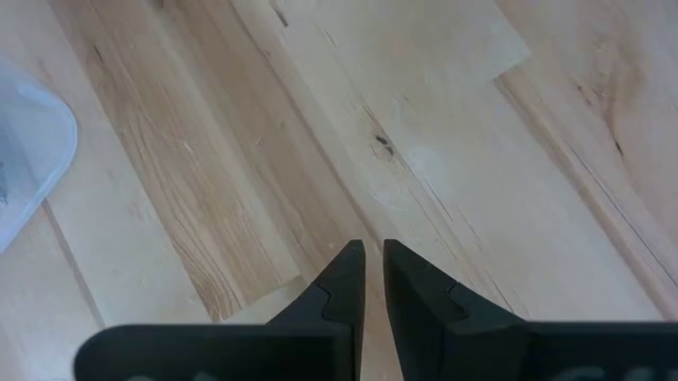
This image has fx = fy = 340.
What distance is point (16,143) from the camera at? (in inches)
about 6.4 inches

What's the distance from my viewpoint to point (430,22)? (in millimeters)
about 149 millimeters

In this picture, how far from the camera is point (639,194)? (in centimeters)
about 13.4 centimeters

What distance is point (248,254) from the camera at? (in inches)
about 5.8 inches

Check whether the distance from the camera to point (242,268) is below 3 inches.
no

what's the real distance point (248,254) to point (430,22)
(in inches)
about 5.0 inches

